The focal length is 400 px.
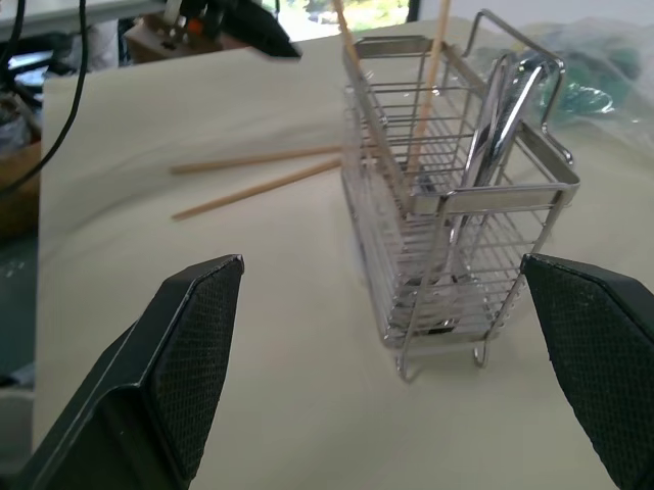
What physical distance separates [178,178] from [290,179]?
0.120 meters

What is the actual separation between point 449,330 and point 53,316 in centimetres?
29.3

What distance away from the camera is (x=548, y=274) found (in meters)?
0.090

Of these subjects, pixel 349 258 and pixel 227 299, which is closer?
pixel 227 299

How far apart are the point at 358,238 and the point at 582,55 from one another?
39.7 centimetres

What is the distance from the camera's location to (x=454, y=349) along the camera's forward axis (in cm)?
27.8

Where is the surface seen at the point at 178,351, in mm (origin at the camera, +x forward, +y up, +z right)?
(64, -17, -23)

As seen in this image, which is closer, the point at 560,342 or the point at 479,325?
the point at 560,342

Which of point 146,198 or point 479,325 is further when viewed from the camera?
point 146,198

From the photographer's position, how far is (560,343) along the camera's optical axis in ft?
0.280

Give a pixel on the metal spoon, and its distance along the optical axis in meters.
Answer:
[498,153], 0.223 meters

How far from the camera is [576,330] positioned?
79mm

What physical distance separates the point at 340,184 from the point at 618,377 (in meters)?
0.366

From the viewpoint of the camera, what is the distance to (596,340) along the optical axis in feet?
0.240

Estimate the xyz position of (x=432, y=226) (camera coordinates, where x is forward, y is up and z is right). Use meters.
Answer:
(0.195, 0.009, 0.053)

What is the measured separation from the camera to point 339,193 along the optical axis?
1.345 feet

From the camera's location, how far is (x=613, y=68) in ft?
1.594

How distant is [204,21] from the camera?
34.9cm
